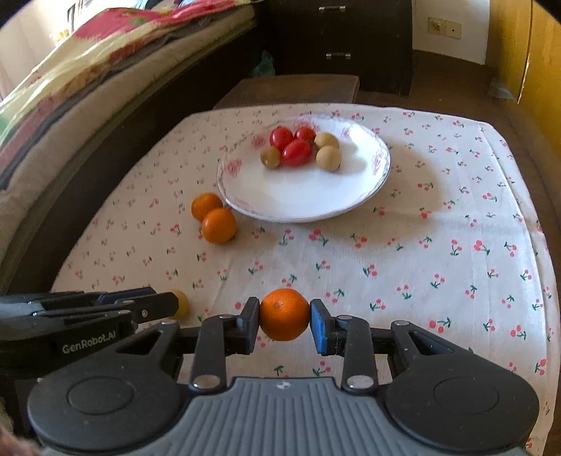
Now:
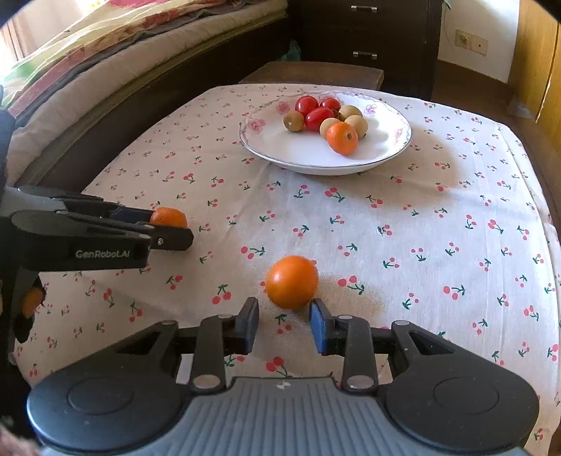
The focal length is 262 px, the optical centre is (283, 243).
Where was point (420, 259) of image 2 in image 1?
[405, 296]
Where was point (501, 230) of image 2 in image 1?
[488, 251]
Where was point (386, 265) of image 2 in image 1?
[373, 308]
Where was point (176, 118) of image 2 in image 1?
[154, 157]
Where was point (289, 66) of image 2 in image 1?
[263, 83]
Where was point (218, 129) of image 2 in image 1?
[197, 169]
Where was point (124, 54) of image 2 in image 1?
[94, 98]
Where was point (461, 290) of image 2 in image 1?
[447, 322]
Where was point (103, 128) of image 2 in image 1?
[84, 178]
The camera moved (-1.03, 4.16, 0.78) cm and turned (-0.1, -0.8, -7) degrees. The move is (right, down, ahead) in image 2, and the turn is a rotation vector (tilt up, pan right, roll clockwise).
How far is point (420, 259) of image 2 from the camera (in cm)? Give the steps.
Match in image 1: (405, 296)
Lens distortion: too large to triangulate
Depth ≈ 17.9 cm
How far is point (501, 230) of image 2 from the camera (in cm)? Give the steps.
Match in image 1: (488, 251)
Lens distortion: too large to triangulate
Depth ≈ 17.7 cm
